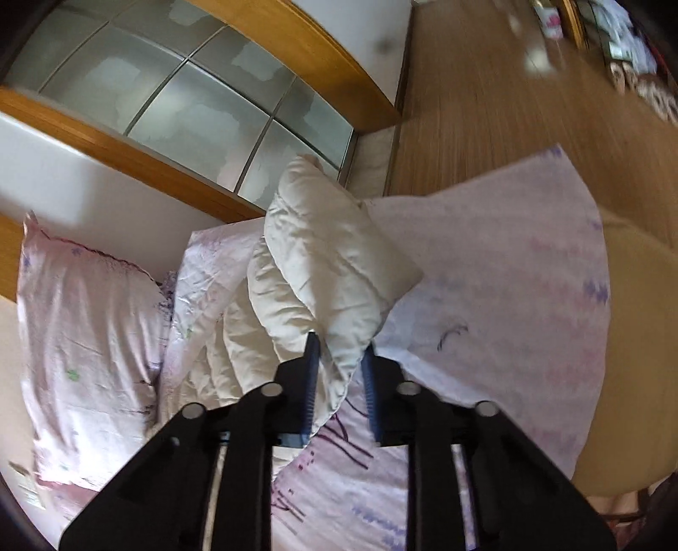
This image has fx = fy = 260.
Prompt: How long would a straight line from the spot at (141, 241) to the spot at (507, 103) be (millimeters)?
Response: 1640 mm

Prompt: How much farther off is the spot at (507, 103) than the spot at (141, 241) (millimeters)?
Response: 500 mm

Prompt: Distance of the spot at (445, 271) from the lens (millimeters)?
Response: 163 mm

Prompt: State how much farther from the camera the spot at (339, 53) is than the spot at (504, 378). Give it in millimeters.
Response: 795 mm

Prompt: Which is at a greater distance from the camera, the spot at (163, 112) or the spot at (140, 312)?
Response: The spot at (163, 112)

Prompt: Give an estimate of the distance between the spot at (163, 112) and the spot at (140, 312). Give it in millimeters.
Response: 849 mm

Prompt: Estimate, in the real 3D scene, the distance from the spot at (504, 378) to the spot at (339, 53). Give it in millimeters.
Response: 1383 mm

